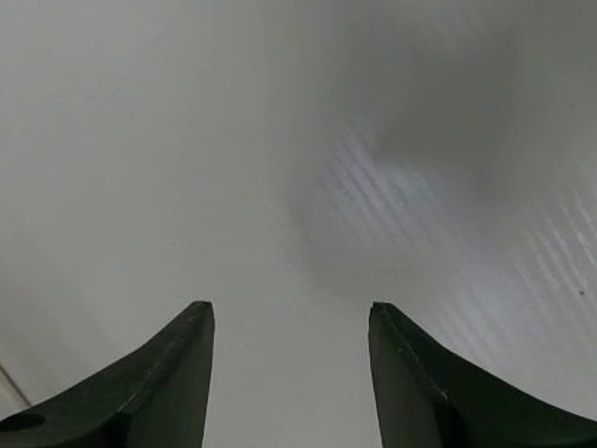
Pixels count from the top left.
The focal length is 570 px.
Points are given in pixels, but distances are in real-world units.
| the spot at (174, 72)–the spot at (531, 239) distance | 13.7cm. |
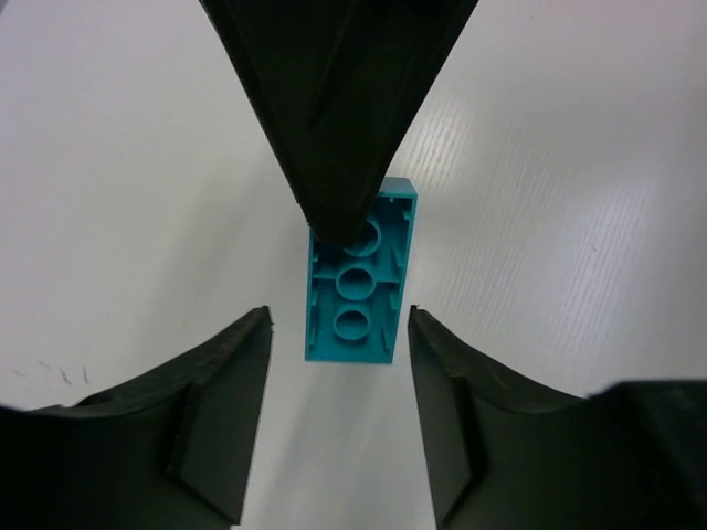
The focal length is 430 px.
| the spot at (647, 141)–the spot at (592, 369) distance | 19.1cm. |
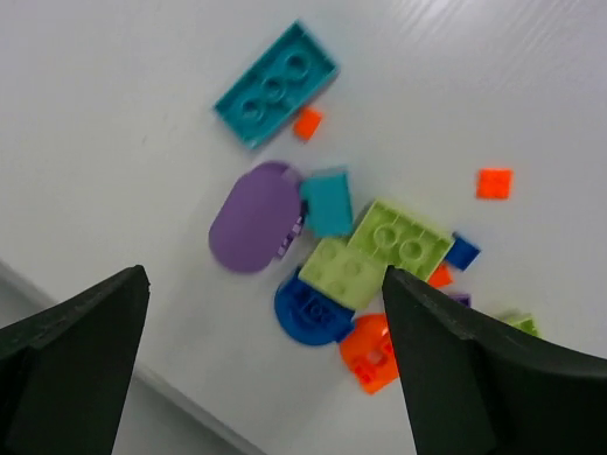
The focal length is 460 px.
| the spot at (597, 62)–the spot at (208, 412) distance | 31.6cm. |
